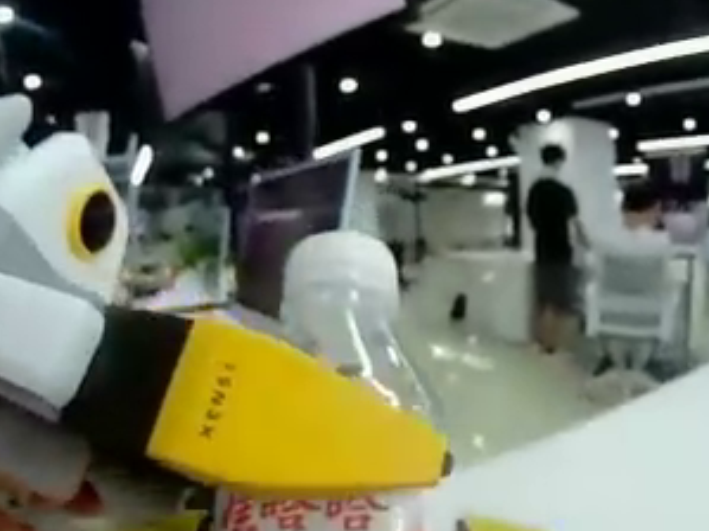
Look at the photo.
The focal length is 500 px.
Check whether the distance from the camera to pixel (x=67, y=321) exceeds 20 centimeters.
no
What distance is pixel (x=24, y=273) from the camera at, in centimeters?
That's 12.1 centimeters.
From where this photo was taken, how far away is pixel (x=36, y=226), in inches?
Approximately 4.8 inches.
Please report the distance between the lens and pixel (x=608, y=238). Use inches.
Maybe 96.5 inches.
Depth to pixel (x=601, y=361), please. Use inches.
118.8 inches.
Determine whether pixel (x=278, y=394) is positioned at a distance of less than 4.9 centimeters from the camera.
no
